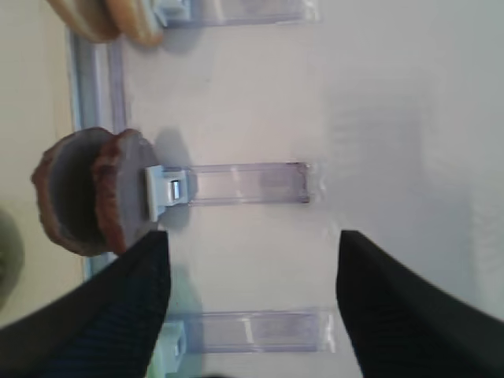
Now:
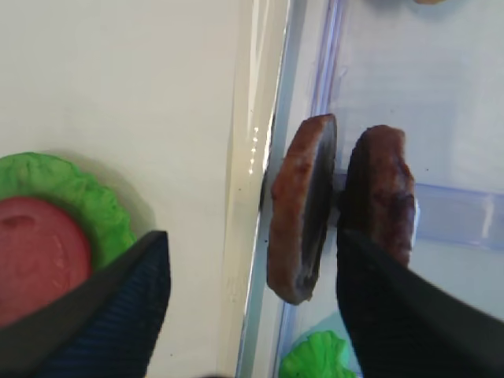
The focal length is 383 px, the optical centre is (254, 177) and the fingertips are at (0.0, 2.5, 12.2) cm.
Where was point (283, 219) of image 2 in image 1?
[39, 195]
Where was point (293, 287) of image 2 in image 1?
[60, 238]
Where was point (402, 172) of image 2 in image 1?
[110, 153]
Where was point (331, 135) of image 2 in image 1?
[92, 141]
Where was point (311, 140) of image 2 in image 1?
[59, 145]
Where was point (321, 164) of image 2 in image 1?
[81, 159]
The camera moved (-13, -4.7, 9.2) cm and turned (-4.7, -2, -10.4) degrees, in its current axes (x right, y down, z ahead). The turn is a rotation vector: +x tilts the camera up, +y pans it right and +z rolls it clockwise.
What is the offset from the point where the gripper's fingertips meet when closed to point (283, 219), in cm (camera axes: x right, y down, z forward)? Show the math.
Same point in image 1: (39, 195)
Lens distortion: small
With the camera's turn undone = (39, 195) rotated by (4.7, 2, 10.4) degrees = (59, 126)
Parallax in x = 59 - 283 = -224 px
Pixels from centre = 59 - 254 = -195 px
Depth = (focal length × move right - pixels from centre × move ahead) / parallax = (383 × (-13) - (-195) × 9.2) / (-224) = (-4979 - (-1794)) / (-224) = -3185 / (-224) = 14.2 cm
Right of the camera = (x - centre x) × depth / focal length = (283 - 254) × 14.2 / 383 = 1.1 cm
Down from the camera = (y - centre y) × depth / focal length = (219 - 177) × 14.2 / 383 = 1.6 cm
Offset = (right, down, depth) - fingertips = (1.1, 1.6, 14.2) - (0.0, 2.5, 12.2) = (1.1, -0.9, 2.0) cm
Is that point where the fingertips would close? no
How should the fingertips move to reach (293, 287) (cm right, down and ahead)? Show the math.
Same point in image 1: (60, 238)
Lens distortion: small
With the camera's turn undone = (60, 238) rotated by (4.7, 2, 10.4) degrees = (73, 172)
Parallax in x = 73 - 293 = -220 px
Pixels from centre = 73 - 254 = -181 px
Depth = (focal length × move right - pixels from centre × move ahead) / parallax = (383 × (-13) - (-181) × 9.2) / (-220) = (-4979 - (-1665.2)) / (-220) = -3313.8 / (-220) = 15.1 cm
Right of the camera = (x - centre x) × depth / focal length = (293 - 254) × 15.1 / 383 = 1.5 cm
Down from the camera = (y - centre y) × depth / focal length = (287 - 177) × 15.1 / 383 = 4.3 cm
Offset = (right, down, depth) - fingertips = (1.5, 4.3, 15.1) - (0.0, 2.5, 12.2) = (1.5, 1.8, 2.9) cm
Is that point where the fingertips would close? no
